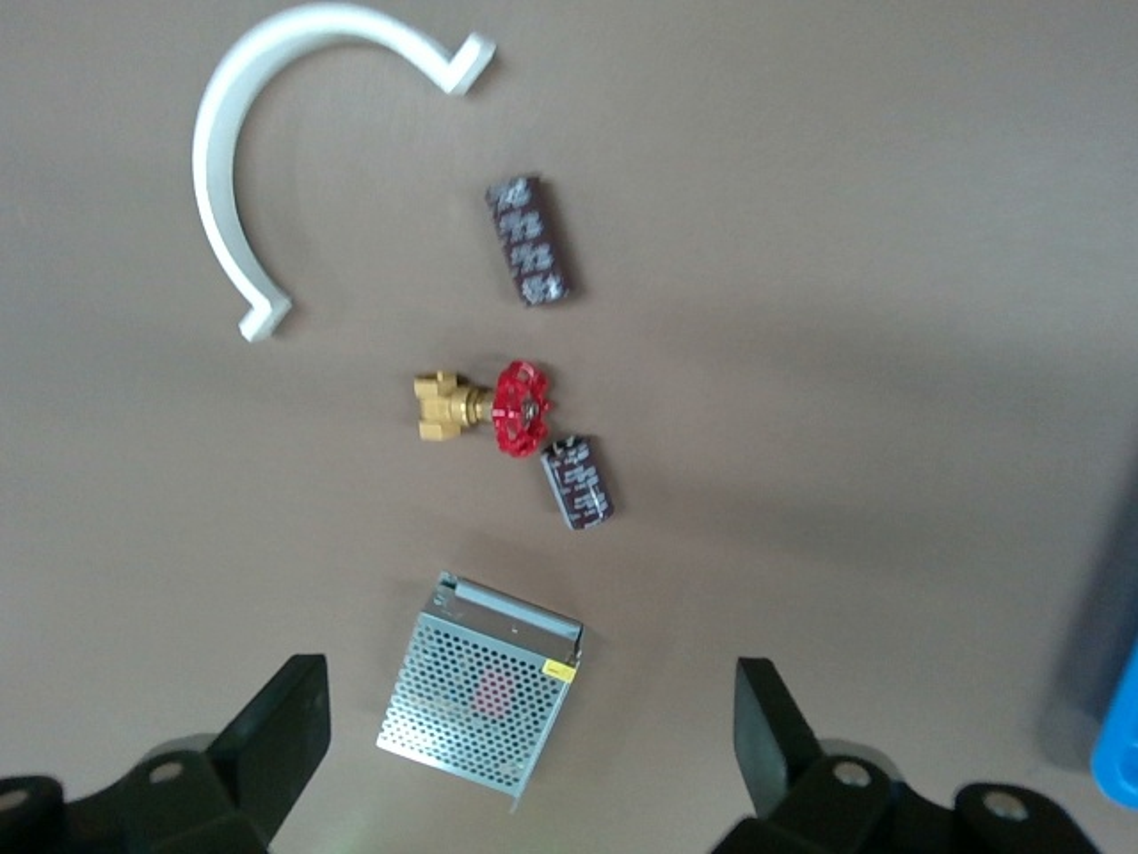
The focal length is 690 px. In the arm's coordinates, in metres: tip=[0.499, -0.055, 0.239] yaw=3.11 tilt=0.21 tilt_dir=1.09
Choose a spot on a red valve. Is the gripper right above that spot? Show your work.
Red valve: pixel (520, 395)
Where the gripper would land: (595, 427)
Error right in the image ≈ -0.036 m
Error up in the image ≈ 0.027 m
Image right, in the arm's axes = (cos(yaw), sin(yaw)) = (cos(3.11), sin(3.11)) = (-1.000, 0.032)
Image up, in the arm's axes = (-sin(yaw), cos(yaw)) = (-0.032, -1.000)
Move = error right * image right + error up * image up = -0.036 * (-1.000, 0.032) + 0.027 * (-0.032, -1.000) = (0.035, -0.028) m
Target = tip + move = (0.499, -0.055) + (0.035, -0.028) = (0.534, -0.083) m
Distance to move = sqrt(0.035^2 + (-0.028)^2) = 0.045 m
Lined up (within 0.02 m)? 0.045 >= 0.02, so no
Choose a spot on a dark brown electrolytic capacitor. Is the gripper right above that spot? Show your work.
Dark brown electrolytic capacitor: pixel (516, 200)
Where the gripper would land: (595, 427)
Error right in the image ≈ -0.036 m
Error up in the image ≈ 0.124 m
Image right, in the arm's axes = (cos(yaw), sin(yaw)) = (cos(3.11), sin(3.11)) = (-1.000, 0.032)
Image up, in the arm's axes = (-sin(yaw), cos(yaw)) = (-0.032, -1.000)
Move = error right * image right + error up * image up = -0.036 * (-1.000, 0.032) + 0.124 * (-0.032, -1.000) = (0.032, -0.125) m
Target = tip + move = (0.499, -0.055) + (0.032, -0.125) = (0.531, -0.180) m
Distance to move = sqrt(0.032^2 + (-0.125)^2) = 0.129 m
Lined up (within 0.02 m)? 0.129 >= 0.02, so no
